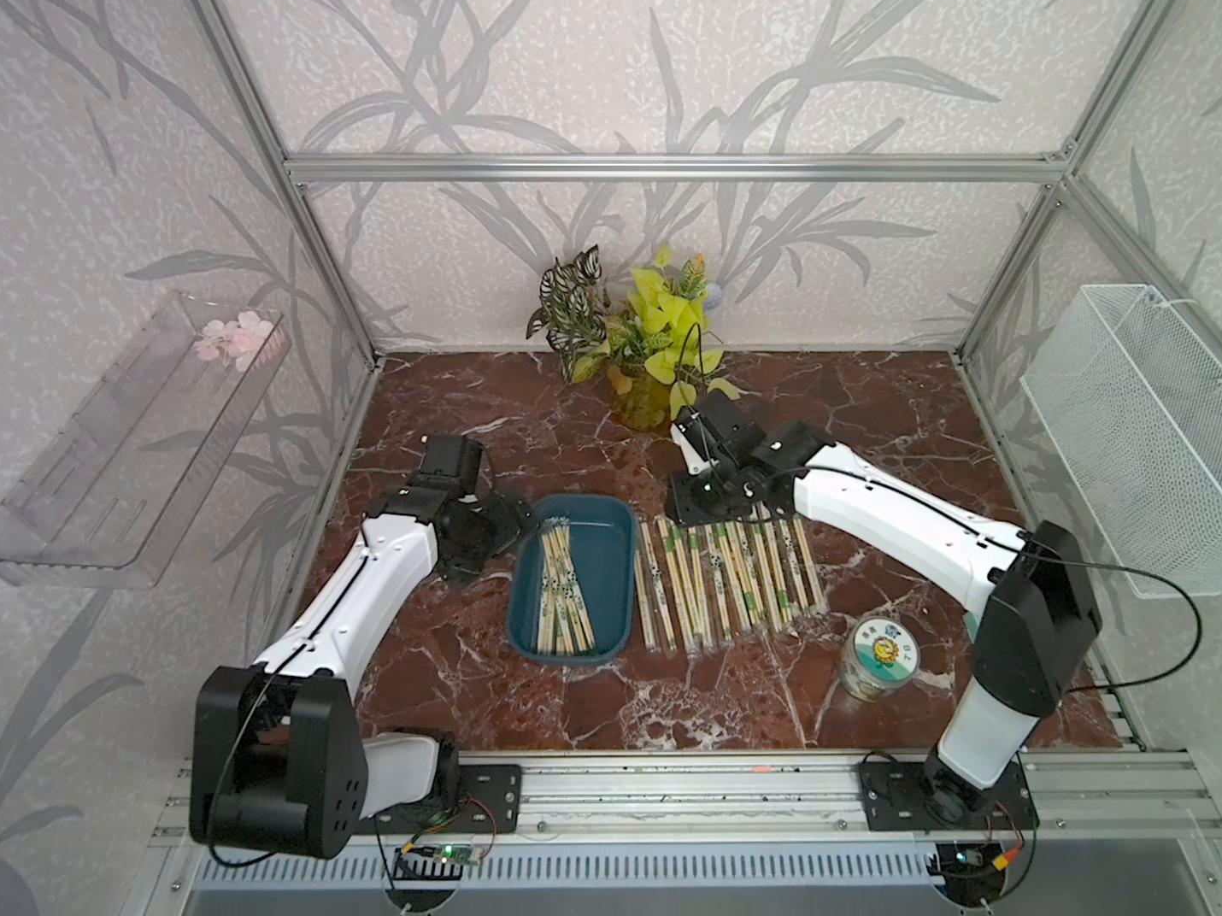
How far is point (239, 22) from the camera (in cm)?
81.8
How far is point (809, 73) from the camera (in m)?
0.878
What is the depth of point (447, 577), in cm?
79.0
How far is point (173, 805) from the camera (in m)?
0.762
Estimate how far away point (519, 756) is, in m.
0.800
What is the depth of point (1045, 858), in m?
0.713
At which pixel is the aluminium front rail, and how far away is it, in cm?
(1083, 798), 76.4 cm
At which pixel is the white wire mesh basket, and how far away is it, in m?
(1192, 503), 0.626 m
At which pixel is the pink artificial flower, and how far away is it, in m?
(248, 341), 0.773 m
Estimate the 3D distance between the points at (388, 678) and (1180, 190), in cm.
120.3
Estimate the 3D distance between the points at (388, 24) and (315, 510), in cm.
75.3
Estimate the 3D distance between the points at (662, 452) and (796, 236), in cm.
43.7
